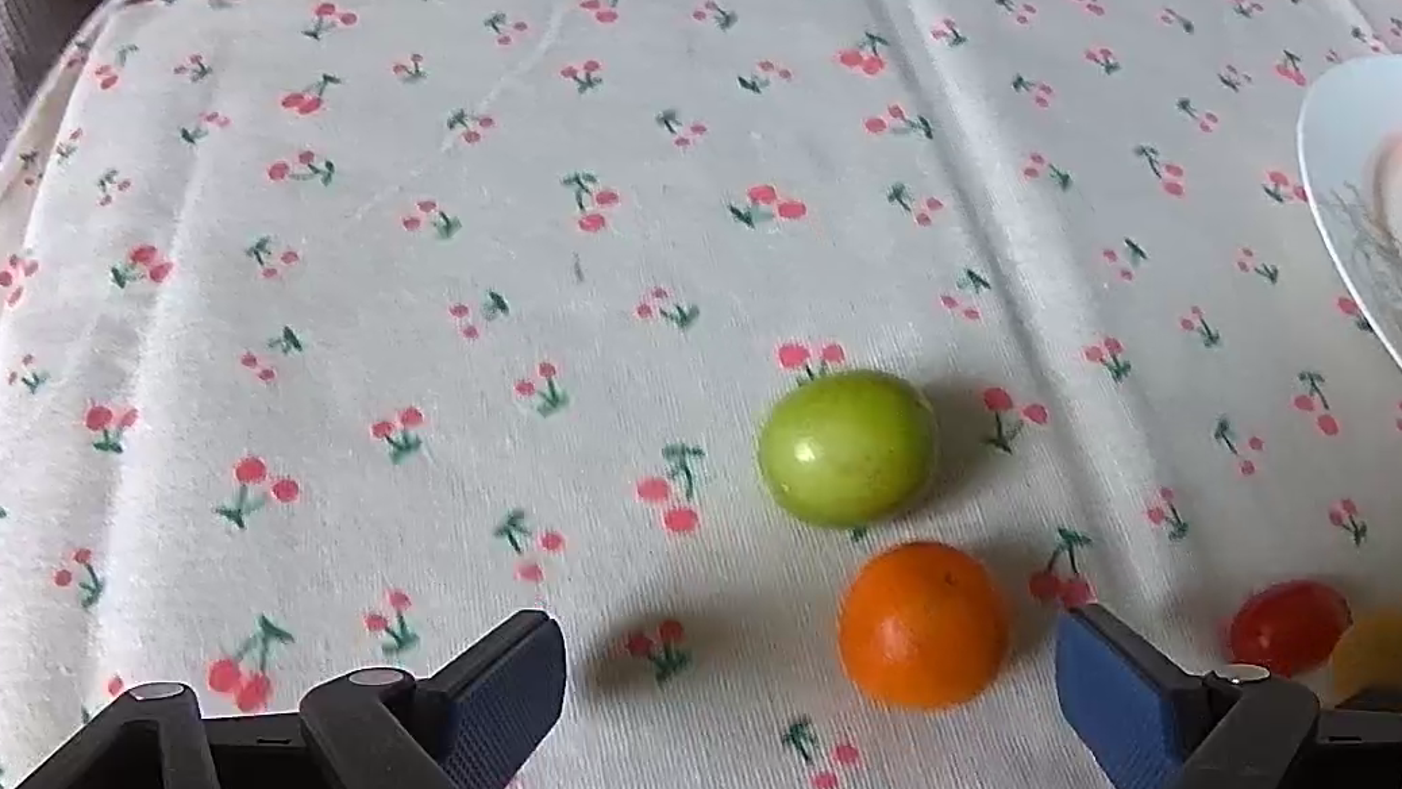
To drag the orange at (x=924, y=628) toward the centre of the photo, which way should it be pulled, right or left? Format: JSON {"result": "left"}
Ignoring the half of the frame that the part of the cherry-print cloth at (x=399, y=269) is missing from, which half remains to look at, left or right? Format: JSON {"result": "left"}
